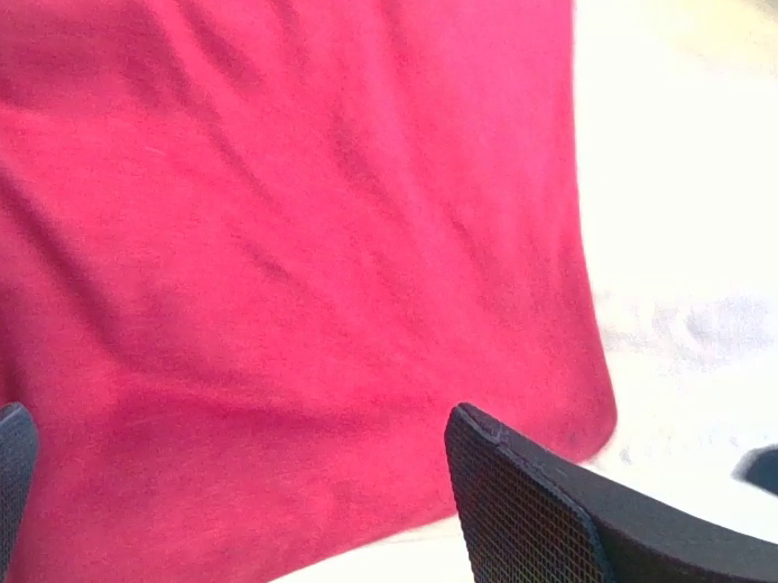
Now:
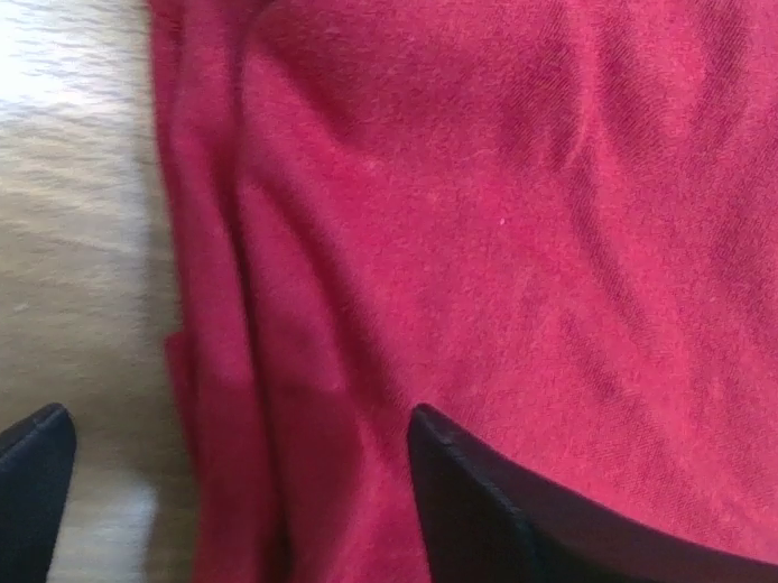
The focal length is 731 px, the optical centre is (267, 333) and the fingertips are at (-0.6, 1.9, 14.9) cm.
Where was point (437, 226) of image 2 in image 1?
[99, 158]
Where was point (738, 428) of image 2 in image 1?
[393, 289]
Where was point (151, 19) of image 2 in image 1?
out of view
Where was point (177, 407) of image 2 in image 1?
out of view
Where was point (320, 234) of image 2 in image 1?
[5, 174]
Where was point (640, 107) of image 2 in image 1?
[228, 48]
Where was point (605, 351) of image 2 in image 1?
[265, 240]
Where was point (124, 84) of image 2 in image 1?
out of view
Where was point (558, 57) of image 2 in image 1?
[145, 17]
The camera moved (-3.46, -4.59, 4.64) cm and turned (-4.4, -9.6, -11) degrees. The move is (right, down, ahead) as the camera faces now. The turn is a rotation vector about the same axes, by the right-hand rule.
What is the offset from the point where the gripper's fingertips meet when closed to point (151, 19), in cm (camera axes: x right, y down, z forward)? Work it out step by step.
Same point in image 1: out of view, so can't triangulate
Depth ≈ 14.5 cm
Right of the camera = (x − centre x) × depth / focal length = (151 − 267) × 14.5 / 731 = -2.3 cm
Down from the camera = (y − centre y) × depth / focal length = (19 − 333) × 14.5 / 731 = -6.2 cm
From the fingertips = (right, down, depth) − fingertips = (-2.3, -6.2, 14.5) − (-0.6, 1.9, 14.9) = (-1.7, -8.1, -0.4) cm
Between the fingers? no
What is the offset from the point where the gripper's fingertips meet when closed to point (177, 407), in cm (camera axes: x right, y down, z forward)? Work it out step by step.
Same point in image 1: out of view, so can't triangulate
Depth ≈ 16.3 cm
Right of the camera = (x − centre x) × depth / focal length = (177 − 267) × 16.3 / 731 = -2.0 cm
Down from the camera = (y − centre y) × depth / focal length = (407 − 333) × 16.3 / 731 = 1.7 cm
From the fingertips = (right, down, depth) − fingertips = (-2.0, 1.7, 16.3) − (-0.6, 1.9, 14.9) = (-1.4, -0.2, 1.4) cm
Between the fingers? maybe
